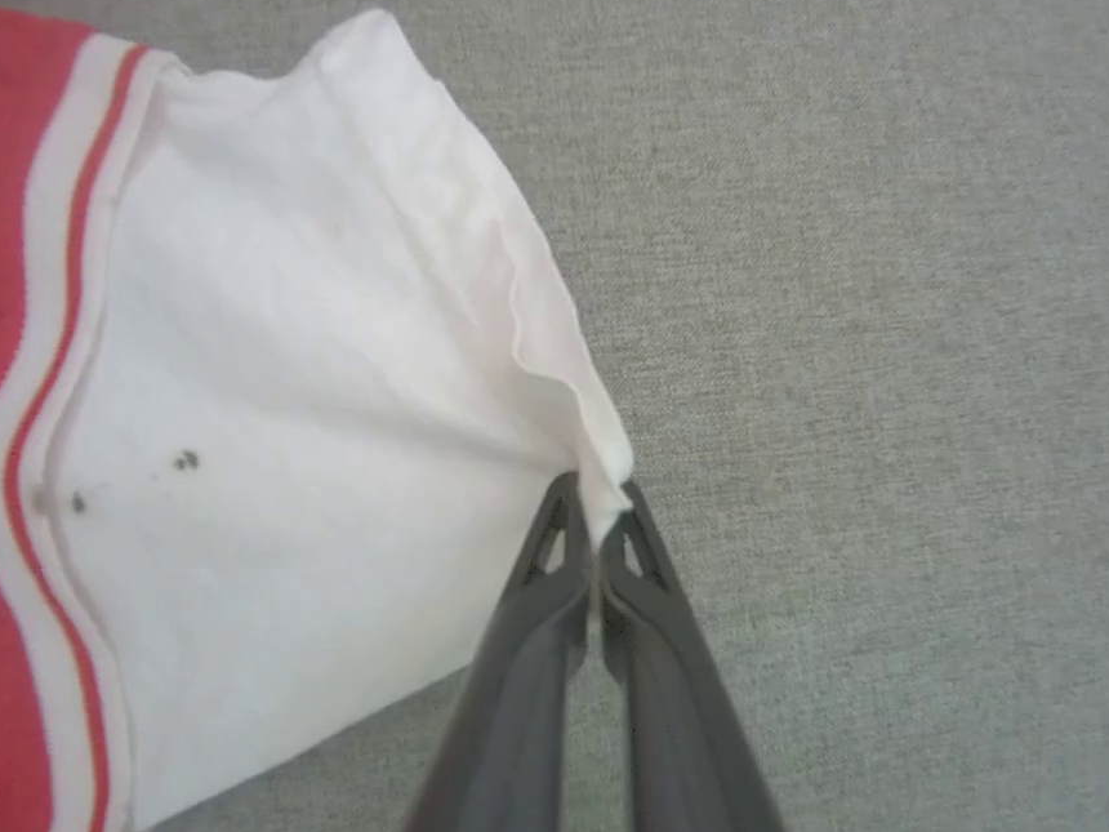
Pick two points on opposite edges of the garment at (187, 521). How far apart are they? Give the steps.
Physical size ≈ 15.0 cm
Edges: (187, 70), (187, 806)
Size in the image = 806 - 70 = 736 px
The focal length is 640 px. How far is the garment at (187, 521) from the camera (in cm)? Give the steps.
Distance from the camera = focal length · physical size / size in the image = 640 · 15.0 / 736 = 13.0 cm
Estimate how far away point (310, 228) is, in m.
0.126
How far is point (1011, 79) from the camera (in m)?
0.155
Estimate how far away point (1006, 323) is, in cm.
14.5
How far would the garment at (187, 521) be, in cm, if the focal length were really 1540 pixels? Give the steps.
Distance from the camera = focal length · physical size / size in the image = 1540 · 15.0 / 736 = 31.4 cm
